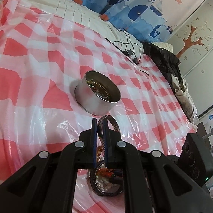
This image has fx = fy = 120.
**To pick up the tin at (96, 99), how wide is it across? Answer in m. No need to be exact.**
0.09 m

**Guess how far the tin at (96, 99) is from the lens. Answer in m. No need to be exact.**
0.22 m

